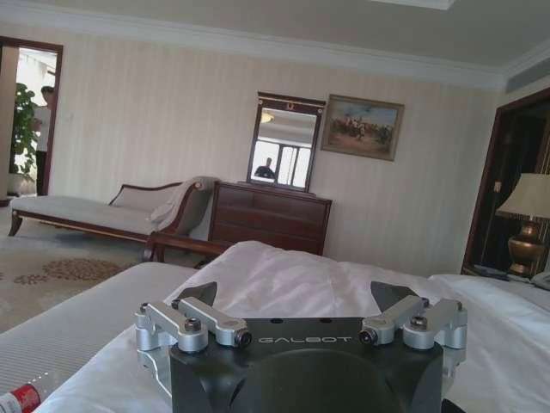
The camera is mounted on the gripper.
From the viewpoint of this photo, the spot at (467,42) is 3006 millimetres away.
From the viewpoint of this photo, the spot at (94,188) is 3831 millimetres away.
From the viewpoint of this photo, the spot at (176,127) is 3719 millimetres away.
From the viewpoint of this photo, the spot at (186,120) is 3705 millimetres away.
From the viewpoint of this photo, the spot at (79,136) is 3794 millimetres away.
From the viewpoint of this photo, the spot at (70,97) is 3765 millimetres away.
